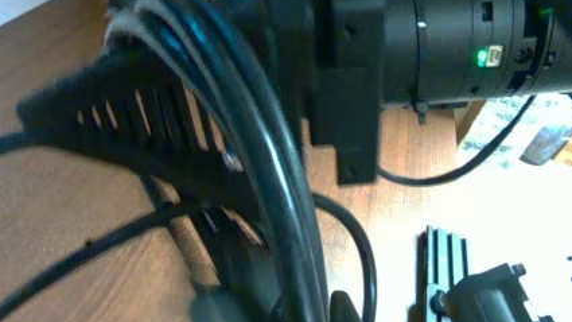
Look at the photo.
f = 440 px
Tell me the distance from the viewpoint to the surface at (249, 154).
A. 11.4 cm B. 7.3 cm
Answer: B. 7.3 cm
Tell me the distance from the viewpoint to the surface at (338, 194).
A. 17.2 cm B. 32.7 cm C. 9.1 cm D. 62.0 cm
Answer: D. 62.0 cm
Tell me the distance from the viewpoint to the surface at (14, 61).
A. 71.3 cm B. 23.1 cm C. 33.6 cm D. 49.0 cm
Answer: A. 71.3 cm
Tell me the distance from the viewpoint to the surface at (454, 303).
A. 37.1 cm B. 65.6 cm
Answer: A. 37.1 cm
